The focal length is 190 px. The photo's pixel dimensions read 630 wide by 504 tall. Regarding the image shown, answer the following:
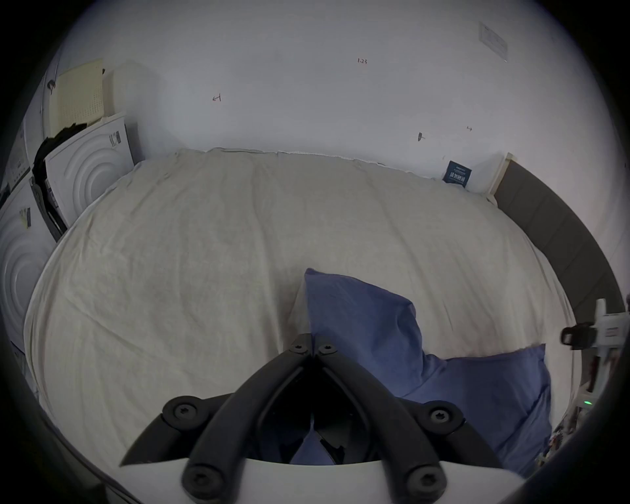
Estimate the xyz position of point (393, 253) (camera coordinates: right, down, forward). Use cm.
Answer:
(14.5, 0.0, 32.7)

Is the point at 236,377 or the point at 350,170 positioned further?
the point at 350,170

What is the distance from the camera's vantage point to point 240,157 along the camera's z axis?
0.612 metres

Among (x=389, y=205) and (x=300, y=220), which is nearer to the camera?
(x=300, y=220)

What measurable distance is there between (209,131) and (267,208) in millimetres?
749

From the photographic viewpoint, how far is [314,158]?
670 millimetres

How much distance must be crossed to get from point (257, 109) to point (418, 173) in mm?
846

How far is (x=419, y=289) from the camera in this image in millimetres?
276

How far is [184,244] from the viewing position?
28.2cm

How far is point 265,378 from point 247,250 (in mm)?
251

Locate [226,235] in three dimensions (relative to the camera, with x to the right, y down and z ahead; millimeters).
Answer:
(-158, -31, 309)

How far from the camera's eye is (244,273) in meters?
0.259

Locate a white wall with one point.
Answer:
[306, 86]

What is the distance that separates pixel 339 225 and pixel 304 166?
33.3 centimetres

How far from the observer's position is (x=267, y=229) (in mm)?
330

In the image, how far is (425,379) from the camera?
165 mm

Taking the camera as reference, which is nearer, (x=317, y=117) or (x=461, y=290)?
(x=461, y=290)

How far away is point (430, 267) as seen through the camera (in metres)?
0.313
